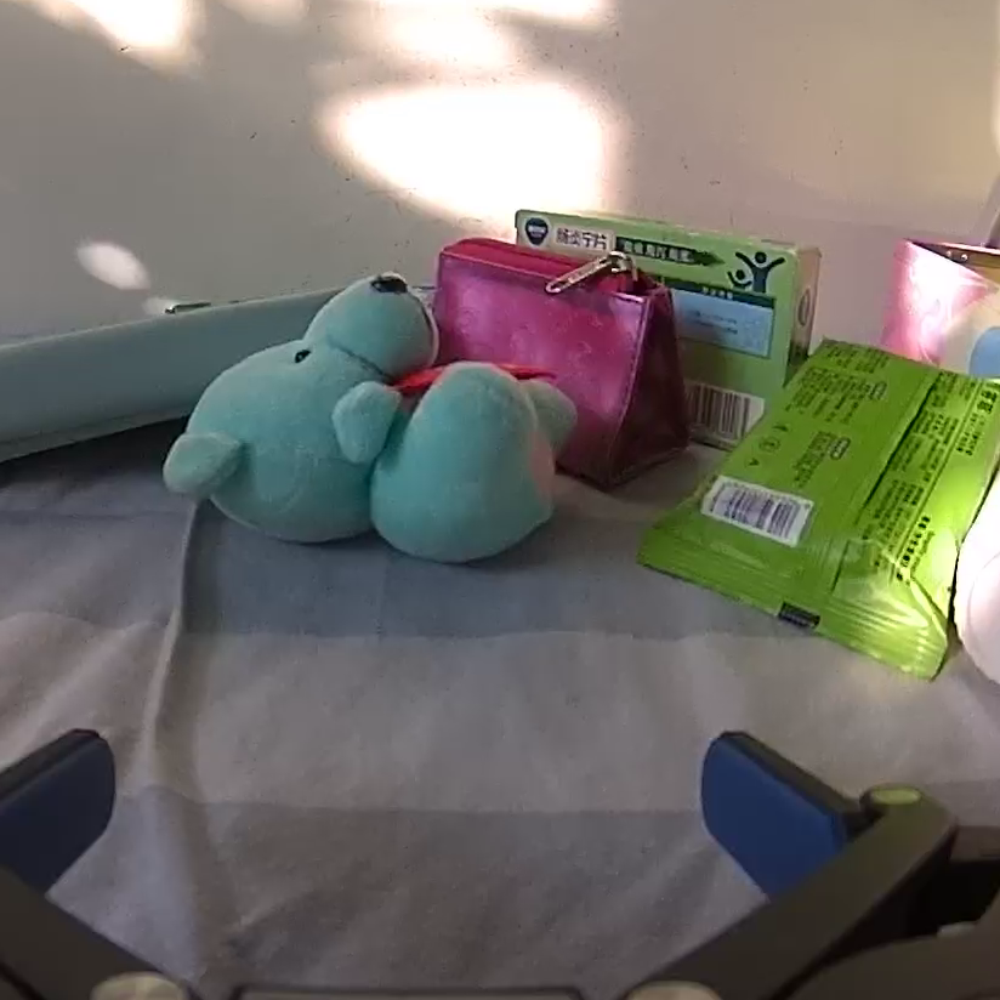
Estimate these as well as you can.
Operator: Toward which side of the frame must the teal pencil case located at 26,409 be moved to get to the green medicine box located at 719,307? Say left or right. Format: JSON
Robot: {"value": "right"}
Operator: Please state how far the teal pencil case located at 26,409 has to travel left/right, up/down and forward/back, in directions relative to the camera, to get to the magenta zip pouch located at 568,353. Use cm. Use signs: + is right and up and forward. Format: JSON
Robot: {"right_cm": 18.2, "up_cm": 2.0, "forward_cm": 2.3}
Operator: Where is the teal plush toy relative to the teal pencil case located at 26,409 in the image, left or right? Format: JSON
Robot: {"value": "right"}
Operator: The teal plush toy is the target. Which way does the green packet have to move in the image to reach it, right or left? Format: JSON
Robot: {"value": "left"}
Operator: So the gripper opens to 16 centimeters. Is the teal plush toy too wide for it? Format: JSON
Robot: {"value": false}
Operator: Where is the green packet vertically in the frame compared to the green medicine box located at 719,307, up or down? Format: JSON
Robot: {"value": "down"}
